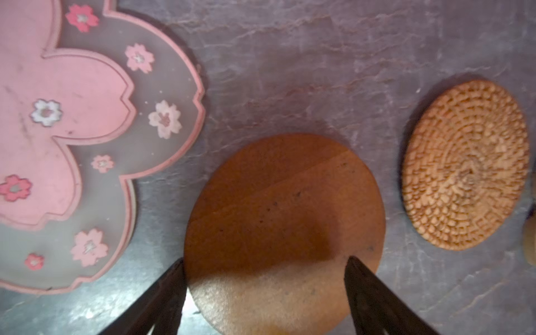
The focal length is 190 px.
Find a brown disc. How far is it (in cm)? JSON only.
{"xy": [287, 212], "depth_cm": 9.3}
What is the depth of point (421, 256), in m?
0.132
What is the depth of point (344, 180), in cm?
9.9
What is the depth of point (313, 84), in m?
0.103
